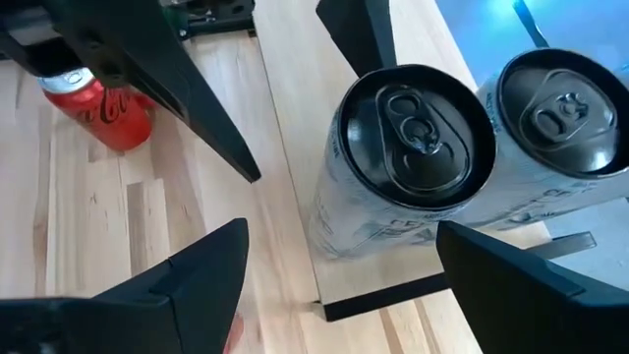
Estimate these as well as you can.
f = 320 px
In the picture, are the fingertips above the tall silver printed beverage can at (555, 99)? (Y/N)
N

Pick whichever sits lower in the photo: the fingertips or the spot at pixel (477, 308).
the spot at pixel (477, 308)

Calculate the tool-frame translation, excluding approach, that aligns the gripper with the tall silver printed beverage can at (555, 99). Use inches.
3.0 inches to the right and 1.6 inches up

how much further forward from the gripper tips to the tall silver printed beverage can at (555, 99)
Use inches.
0.9 inches

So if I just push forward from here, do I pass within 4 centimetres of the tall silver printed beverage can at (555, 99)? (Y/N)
N

